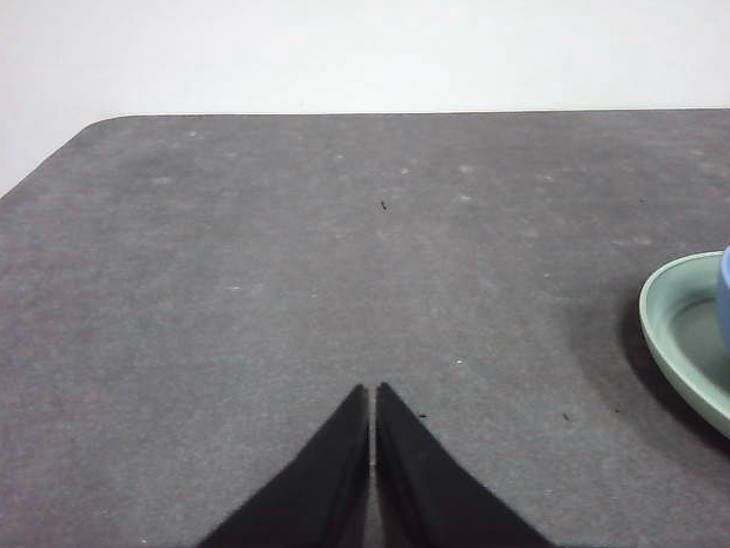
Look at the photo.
Compute the depth of the spot at pixel <209, 494> in camera coordinates. Reply in plain English.
Answer: The depth is 235 millimeters.
What distance is there between the spot at pixel <77, 243> and the spot at pixel <591, 176>? Reply in plain English.
Answer: It's about 468 millimeters.
What's the additional depth of the spot at pixel <591, 176> compared with the spot at pixel <507, 398>? Reply in plain English.
Answer: About 252 millimeters.
The spot at pixel <244, 8> or the spot at pixel <77, 243>: which one is farther away from the camera? Reply in plain English.
Answer: The spot at pixel <244, 8> is farther.
Is the spot at pixel <105, 369> less than 100 millimeters from the camera?
Answer: no
